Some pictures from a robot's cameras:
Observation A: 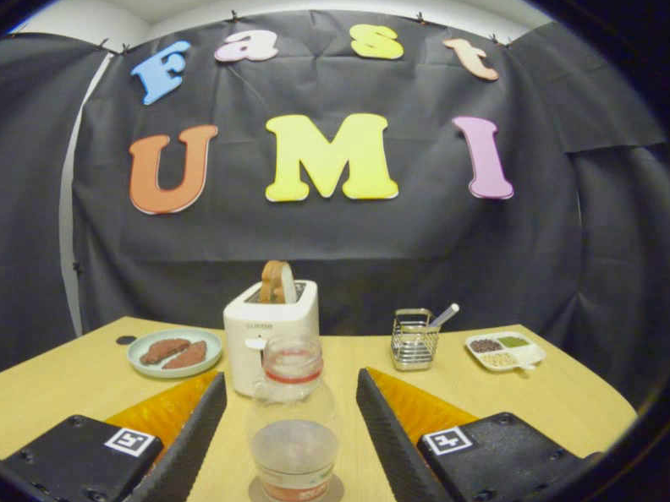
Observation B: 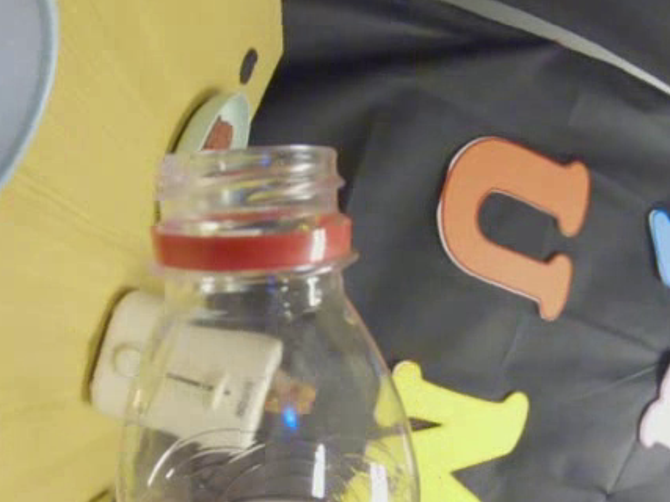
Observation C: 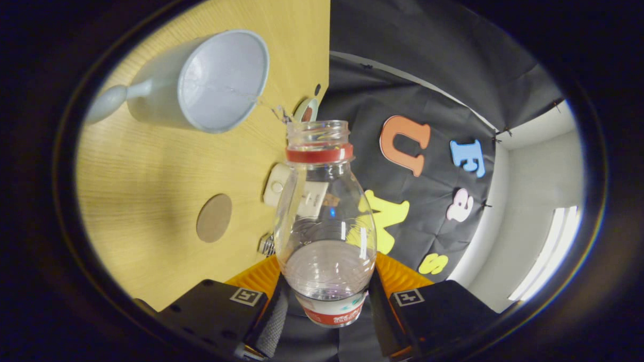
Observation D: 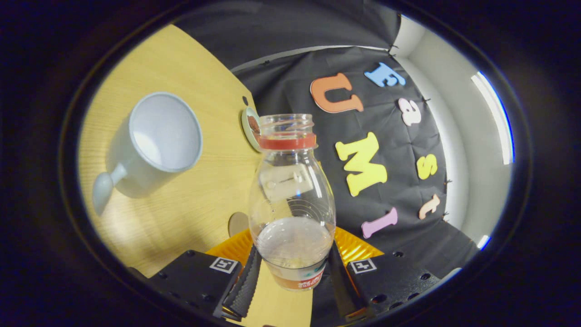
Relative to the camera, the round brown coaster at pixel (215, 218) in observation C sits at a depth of 34 cm.
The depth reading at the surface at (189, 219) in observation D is 20 cm.
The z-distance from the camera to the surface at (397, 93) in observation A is 70 cm.
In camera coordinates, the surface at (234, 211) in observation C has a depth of 42 cm.
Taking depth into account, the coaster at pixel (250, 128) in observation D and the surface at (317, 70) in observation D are 70 cm apart.
